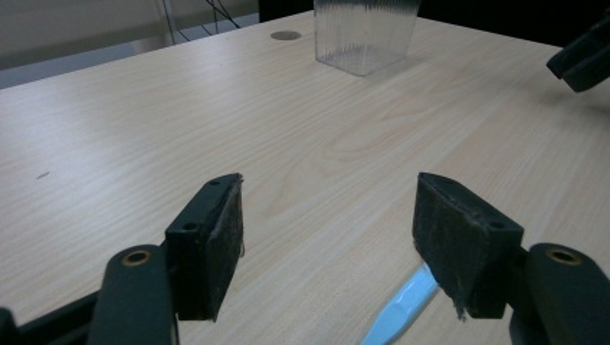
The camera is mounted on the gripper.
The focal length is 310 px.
> Could you estimate how far the stick located at (402,305) is from the camera? Answer in a sentence.
The camera is separated from the stick located at (402,305) by 6.2 inches.
> Given 20 inches, is the spot at pixel (438,148) nearer the camera than that? Reply YES or NO.
YES.
> Distance of the spot at pixel (292,154) from the lens? Answer in a sentence.
The camera depth at the spot at pixel (292,154) is 10.1 inches.
> Along the viewing direction, how far away is the spot at pixel (26,36)? Answer in a sentence.
Seen from the camera, the spot at pixel (26,36) lies at a depth of 44.2 inches.
> In this image, is the spot at pixel (189,309) over 2 inches away from the camera? Reply YES or NO.
YES.
> Going by depth from the camera, is the spot at pixel (511,46) the nearer one relative to the spot at pixel (15,281)? Reply YES or NO.
NO.
> From the camera, how far is the spot at pixel (314,327)? Answer in a sentence.
Along the camera's viewing axis, the spot at pixel (314,327) is 6.0 inches out.
> Let me check the distance from the spot at pixel (438,148) to the stick located at (402,305). Answer in a sentence.
The Euclidean distance from the spot at pixel (438,148) to the stick located at (402,305) measures 6.0 inches.
